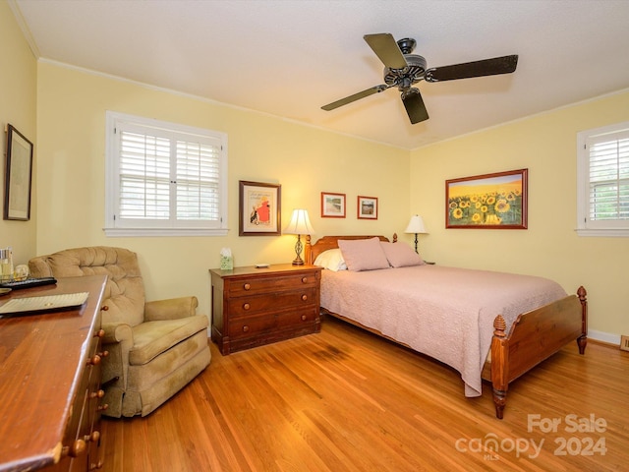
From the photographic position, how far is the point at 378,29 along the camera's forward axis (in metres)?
2.06

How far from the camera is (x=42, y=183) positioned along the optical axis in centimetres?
242

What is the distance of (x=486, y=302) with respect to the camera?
6.84 ft

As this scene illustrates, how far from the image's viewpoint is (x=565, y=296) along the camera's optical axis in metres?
2.71

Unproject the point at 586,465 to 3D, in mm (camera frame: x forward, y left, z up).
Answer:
(1513, -1422, -1201)

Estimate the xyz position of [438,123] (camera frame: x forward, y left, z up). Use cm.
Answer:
(379, -163, 148)

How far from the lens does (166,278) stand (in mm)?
2943

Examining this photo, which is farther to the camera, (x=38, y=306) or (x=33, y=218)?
(x=33, y=218)

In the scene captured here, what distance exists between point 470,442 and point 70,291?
2269mm

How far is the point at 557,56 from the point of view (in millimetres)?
2332

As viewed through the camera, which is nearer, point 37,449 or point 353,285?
point 37,449

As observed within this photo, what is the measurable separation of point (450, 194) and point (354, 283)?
7.91 ft

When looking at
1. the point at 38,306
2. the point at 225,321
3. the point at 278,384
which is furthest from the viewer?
the point at 225,321

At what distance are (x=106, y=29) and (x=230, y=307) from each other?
2.38 meters

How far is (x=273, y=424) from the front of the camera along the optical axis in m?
1.81

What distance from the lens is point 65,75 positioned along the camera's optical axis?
98.6 inches

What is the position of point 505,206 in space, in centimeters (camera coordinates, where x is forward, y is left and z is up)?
(381, -252, 40)

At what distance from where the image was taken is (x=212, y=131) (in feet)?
10.4

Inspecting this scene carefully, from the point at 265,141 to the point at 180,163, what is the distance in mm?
1031

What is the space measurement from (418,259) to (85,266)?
3683 mm

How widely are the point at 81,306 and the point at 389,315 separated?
2233mm

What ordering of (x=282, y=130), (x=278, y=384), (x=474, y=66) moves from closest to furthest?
(x=474, y=66) < (x=278, y=384) < (x=282, y=130)
